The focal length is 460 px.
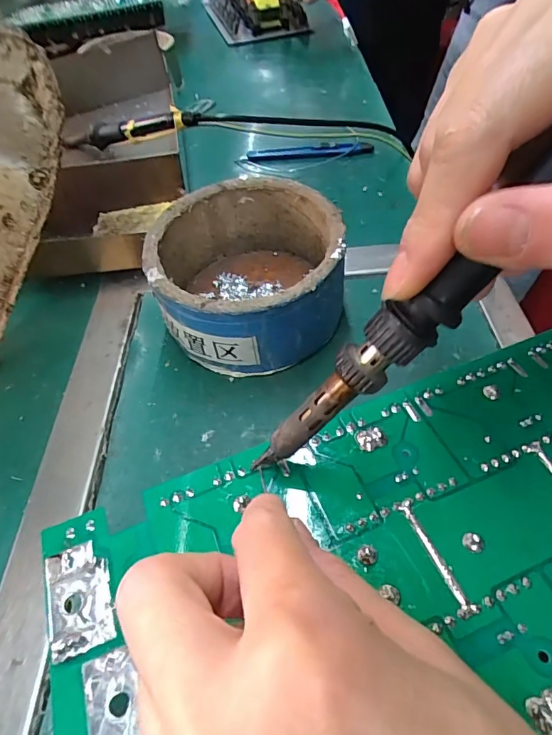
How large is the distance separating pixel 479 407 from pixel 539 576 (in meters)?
0.07

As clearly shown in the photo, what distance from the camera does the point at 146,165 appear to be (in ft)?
1.12

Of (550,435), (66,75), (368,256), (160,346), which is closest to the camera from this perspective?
(550,435)

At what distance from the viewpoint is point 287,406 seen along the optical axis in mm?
279

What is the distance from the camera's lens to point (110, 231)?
0.35m

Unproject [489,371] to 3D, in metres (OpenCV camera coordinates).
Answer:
(0.100, 0.002, 0.216)

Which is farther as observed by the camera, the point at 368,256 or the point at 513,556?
the point at 368,256

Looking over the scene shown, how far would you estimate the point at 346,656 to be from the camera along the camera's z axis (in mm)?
82

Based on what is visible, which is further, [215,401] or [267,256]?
[267,256]

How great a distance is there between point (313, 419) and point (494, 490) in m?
0.08

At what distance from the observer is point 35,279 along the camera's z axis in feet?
1.15

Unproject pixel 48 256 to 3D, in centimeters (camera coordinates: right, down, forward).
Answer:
(-16.7, -8.1, 33.8)

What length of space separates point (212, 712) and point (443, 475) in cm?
13.0

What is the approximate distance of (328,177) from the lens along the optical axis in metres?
0.44

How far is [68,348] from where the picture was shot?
31.4 cm

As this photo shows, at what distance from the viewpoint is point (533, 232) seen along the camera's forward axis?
111 mm

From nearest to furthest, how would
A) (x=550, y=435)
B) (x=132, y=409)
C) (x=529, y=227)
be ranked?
1. (x=529, y=227)
2. (x=550, y=435)
3. (x=132, y=409)

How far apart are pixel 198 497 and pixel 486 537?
11.1 centimetres

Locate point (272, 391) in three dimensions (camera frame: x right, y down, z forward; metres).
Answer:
(-0.002, 0.015, 0.286)

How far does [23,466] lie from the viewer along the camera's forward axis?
256mm

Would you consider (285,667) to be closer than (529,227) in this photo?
Yes

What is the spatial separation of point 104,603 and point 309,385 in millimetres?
167

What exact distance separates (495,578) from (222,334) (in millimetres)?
175
